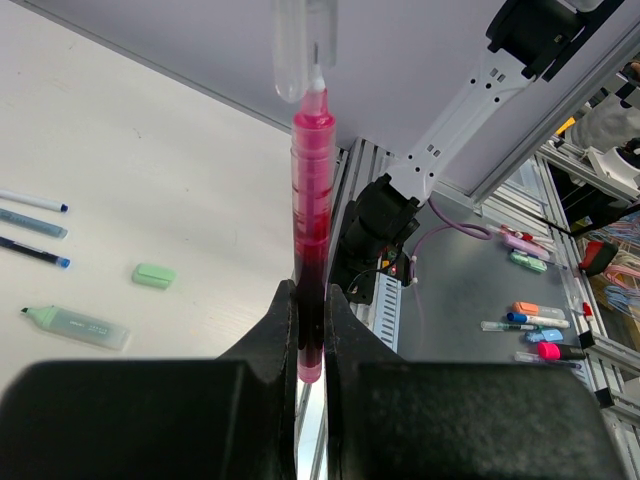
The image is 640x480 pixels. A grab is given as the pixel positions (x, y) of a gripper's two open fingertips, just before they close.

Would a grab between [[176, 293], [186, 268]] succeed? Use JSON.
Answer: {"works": false, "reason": "slips"}

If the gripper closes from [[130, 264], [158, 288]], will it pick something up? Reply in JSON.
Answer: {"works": false, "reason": "finger_hits_object"}

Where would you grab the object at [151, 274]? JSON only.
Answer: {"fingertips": [[149, 292], [159, 264]]}

